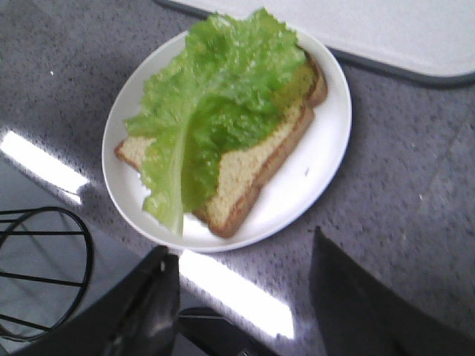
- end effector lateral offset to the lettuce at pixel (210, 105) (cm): 2 to the left
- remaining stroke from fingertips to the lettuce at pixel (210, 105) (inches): 6
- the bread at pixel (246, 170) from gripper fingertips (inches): 5
